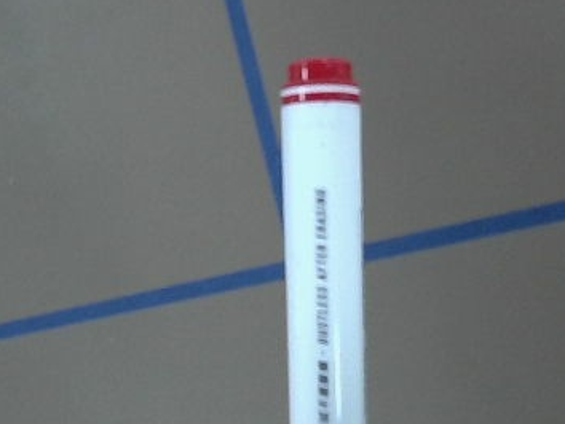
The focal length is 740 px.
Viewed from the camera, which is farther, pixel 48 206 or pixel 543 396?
pixel 48 206

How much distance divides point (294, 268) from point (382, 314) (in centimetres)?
27.3

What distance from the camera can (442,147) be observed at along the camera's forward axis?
1.223ft

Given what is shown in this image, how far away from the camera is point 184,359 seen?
41.4 cm

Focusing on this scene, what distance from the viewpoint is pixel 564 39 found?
1.166 ft

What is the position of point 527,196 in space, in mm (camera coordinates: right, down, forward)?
(120, -7, 365)

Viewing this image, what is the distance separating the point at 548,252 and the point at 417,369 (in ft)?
0.290

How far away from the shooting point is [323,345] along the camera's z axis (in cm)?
12.1

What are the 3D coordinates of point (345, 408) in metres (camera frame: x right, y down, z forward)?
(0.010, 0.032, 0.122)

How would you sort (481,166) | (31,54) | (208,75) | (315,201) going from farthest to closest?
(31,54) → (208,75) → (481,166) → (315,201)

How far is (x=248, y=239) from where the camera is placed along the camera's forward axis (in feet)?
1.315

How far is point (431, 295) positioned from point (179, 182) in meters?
0.148

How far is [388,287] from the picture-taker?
38.5 centimetres

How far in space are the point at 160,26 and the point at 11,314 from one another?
0.631 ft

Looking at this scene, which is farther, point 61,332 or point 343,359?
point 61,332

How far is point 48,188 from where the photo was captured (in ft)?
1.407

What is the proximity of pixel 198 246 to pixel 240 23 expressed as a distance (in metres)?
0.123

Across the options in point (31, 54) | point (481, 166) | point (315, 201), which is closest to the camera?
point (315, 201)

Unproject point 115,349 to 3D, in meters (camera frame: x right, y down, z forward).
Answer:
(-0.095, 0.079, 0.424)

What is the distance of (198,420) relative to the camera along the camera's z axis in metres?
0.414

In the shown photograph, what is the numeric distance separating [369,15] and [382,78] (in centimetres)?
3.3

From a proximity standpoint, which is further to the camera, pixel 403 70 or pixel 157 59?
pixel 157 59

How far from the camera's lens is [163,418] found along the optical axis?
0.419 metres
